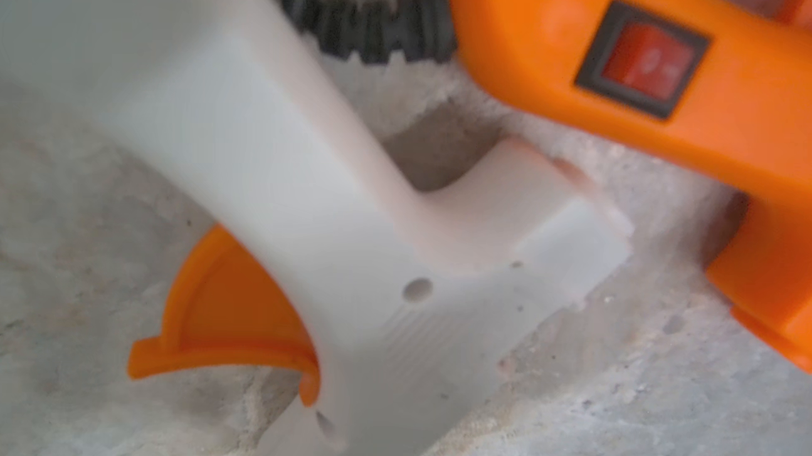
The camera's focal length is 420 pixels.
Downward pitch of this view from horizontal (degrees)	66 deg
